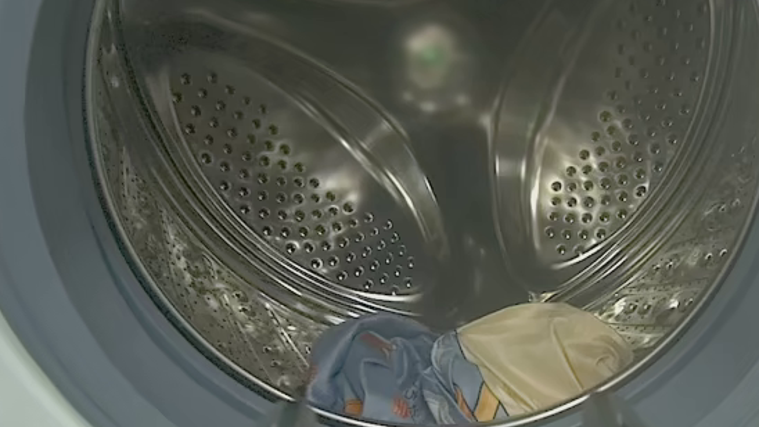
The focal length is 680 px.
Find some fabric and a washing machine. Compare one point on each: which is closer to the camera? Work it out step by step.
Fabric: at (545, 348), depth ≈ 47.9 cm
Washing machine: at (650, 151), depth ≈ 58.5 cm
Depths: 47.9 < 58.5
Answer: fabric
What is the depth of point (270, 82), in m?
0.52
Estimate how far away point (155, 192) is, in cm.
55.8
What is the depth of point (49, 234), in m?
0.23
